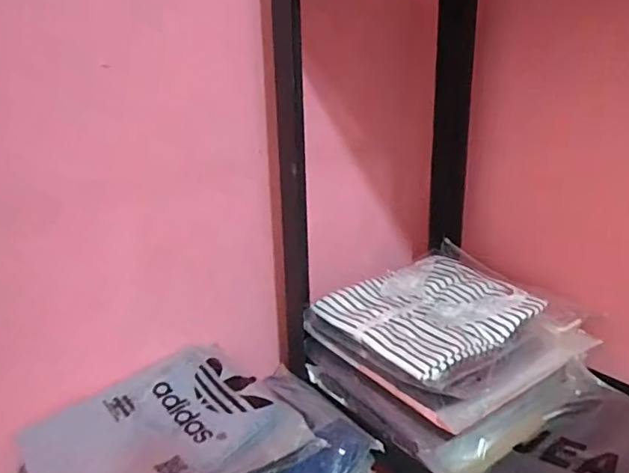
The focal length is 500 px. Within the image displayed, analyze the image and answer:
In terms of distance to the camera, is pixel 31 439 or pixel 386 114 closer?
pixel 31 439

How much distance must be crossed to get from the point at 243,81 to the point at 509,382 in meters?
0.676

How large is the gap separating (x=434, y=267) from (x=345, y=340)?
26.5cm

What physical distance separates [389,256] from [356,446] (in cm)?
44.7

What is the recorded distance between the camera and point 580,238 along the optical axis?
3.081ft

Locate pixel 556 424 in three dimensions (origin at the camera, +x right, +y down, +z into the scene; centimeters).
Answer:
(35.5, 27.6, 74.0)

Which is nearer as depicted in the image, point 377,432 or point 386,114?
point 377,432

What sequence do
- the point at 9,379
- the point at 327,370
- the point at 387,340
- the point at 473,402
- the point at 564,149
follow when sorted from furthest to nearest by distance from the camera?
1. the point at 564,149
2. the point at 327,370
3. the point at 387,340
4. the point at 473,402
5. the point at 9,379

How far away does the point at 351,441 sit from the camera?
71.8 centimetres

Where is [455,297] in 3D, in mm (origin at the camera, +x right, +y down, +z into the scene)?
(242, 104, 863)

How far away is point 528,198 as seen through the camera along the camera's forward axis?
0.963 metres

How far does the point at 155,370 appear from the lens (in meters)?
0.800

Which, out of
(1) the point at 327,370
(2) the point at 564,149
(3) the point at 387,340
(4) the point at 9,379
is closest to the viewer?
(4) the point at 9,379

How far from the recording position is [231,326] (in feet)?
3.237

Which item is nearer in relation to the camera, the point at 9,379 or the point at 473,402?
the point at 9,379

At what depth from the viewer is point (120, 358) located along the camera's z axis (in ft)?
2.584

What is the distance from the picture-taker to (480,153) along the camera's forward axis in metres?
0.965

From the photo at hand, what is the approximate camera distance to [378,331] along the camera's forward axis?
2.518 ft

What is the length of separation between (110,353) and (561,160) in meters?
0.841

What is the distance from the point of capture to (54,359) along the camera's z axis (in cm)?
66.8

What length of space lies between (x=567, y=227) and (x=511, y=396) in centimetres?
38.2

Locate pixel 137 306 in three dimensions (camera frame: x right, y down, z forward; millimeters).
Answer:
(-277, 110, 791)

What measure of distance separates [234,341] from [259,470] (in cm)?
37.5
